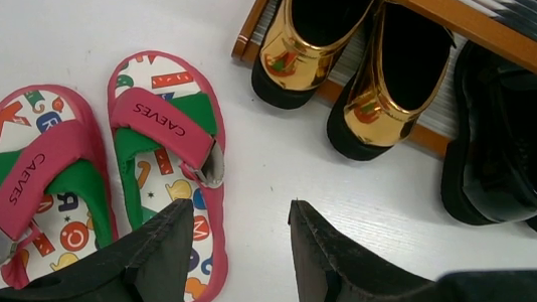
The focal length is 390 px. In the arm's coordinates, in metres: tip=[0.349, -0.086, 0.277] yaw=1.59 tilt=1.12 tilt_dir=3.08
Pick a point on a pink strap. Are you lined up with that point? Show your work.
Pink strap: pixel (140, 110)
Where the gripper would land if lowered vertically: (208, 233)
Offset right in the picture ≈ -0.061 m
Offset up in the picture ≈ 0.098 m
Picture right, in the arm's axes = (cos(yaw), sin(yaw)) = (cos(1.59), sin(1.59)) = (-0.019, 1.000)
Picture up, in the arm's axes = (-sin(yaw), cos(yaw)) = (-1.000, -0.019)
Move = offset right × picture right + offset up × picture up = -0.061 × (-0.019, 1.000) + 0.098 × (-1.000, -0.019) = (-0.097, -0.063) m
Target = tip + move = (0.349, -0.086) + (-0.097, -0.063) = (0.252, -0.149) m
Length of the move = √((-0.097)² + (-0.063)²) = 0.116 m
Lined up (within 0.02 m)? 0.116 ≥ 0.02, so no
